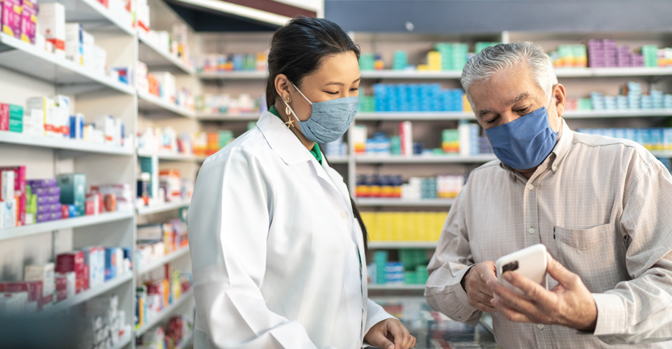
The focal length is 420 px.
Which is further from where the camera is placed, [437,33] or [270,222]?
[437,33]

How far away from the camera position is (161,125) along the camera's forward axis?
4.70 metres

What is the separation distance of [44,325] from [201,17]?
5199 millimetres

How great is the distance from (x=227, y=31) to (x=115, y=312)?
3.46 metres

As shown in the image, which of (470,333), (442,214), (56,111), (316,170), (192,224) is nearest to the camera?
(192,224)

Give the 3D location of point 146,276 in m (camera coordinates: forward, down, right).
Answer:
(4.25, 1.04, -1.93)

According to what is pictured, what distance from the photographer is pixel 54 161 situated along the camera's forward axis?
2.88 m

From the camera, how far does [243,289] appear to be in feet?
3.13

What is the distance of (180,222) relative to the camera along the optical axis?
4.27m

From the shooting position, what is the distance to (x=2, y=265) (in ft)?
7.83

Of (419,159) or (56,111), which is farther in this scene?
(419,159)

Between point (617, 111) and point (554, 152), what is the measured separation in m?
4.20

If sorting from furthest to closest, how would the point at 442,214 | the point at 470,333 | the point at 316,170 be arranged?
the point at 442,214 > the point at 470,333 > the point at 316,170

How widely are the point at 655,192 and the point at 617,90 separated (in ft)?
16.3

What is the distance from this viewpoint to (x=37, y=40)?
84.1 inches

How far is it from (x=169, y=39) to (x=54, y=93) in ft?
4.98

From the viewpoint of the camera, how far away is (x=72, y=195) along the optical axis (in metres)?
2.52

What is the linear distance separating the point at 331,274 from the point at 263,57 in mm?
4141

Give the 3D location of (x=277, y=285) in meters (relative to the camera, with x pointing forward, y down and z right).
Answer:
(1.10, 0.29, -0.15)

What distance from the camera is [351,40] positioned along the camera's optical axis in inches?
50.6

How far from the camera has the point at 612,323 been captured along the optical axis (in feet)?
3.04

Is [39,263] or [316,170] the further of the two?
[39,263]

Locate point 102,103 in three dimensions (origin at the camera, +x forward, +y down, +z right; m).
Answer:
(3.07, -0.53, -1.72)
